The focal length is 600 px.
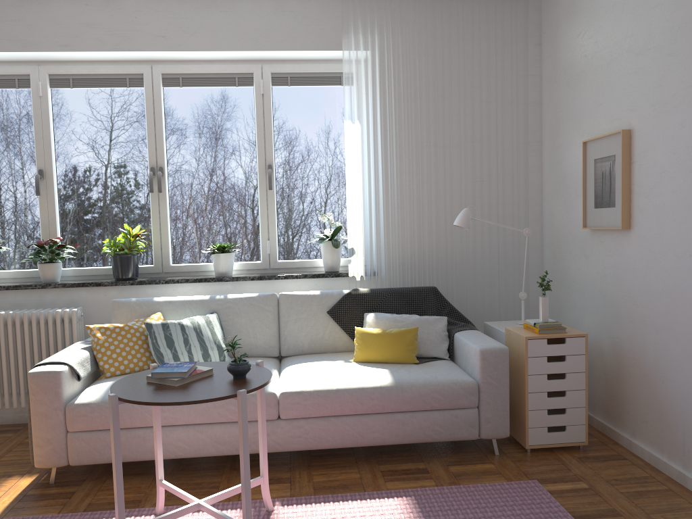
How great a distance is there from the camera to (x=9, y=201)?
4.18 meters

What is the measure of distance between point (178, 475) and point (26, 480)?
780 mm

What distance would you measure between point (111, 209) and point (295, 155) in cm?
136

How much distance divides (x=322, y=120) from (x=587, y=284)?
2131mm

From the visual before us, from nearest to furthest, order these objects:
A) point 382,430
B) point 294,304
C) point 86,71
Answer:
point 382,430
point 294,304
point 86,71

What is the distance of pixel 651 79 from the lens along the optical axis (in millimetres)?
2962

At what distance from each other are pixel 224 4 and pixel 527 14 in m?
2.05

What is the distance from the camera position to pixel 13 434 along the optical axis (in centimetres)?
382

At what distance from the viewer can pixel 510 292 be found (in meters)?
4.23

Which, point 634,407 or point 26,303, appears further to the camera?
point 26,303

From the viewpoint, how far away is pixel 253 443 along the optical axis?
3047mm

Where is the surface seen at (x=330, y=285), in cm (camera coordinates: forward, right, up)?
(418, -11, -11)

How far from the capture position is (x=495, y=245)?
4.19 metres

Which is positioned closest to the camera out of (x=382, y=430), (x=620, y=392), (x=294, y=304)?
(x=382, y=430)

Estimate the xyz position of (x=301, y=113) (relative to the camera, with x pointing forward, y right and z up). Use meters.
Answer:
(4.33, -0.32, 1.13)

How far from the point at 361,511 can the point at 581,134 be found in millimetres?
2570

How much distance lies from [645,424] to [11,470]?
3.37 m

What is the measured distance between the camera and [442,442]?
135 inches

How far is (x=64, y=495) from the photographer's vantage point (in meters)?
2.90

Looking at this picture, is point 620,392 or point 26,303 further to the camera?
point 26,303

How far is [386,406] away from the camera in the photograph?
3100mm

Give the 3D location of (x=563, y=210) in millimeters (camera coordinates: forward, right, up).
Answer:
(3963, 1437, 393)

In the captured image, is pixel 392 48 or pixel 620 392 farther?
pixel 392 48
